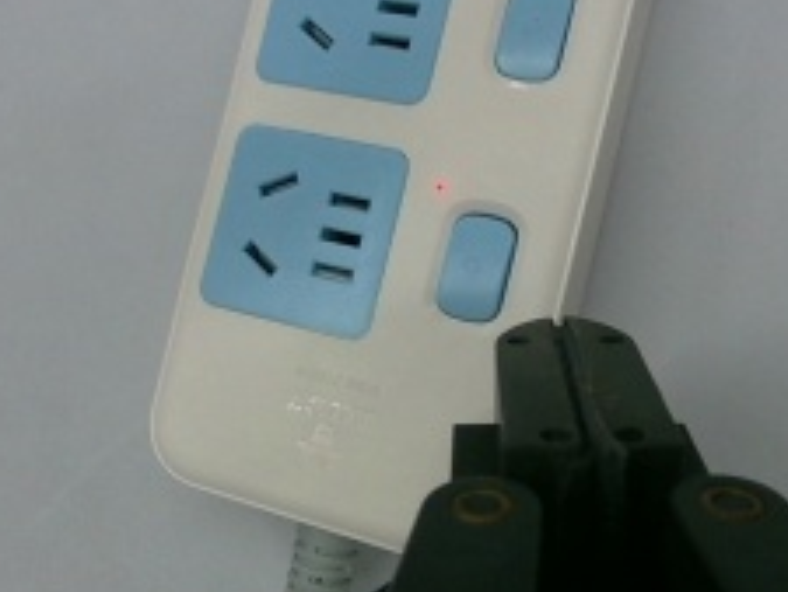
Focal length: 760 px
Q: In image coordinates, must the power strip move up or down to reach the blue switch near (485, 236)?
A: Down
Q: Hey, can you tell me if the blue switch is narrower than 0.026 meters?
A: Yep
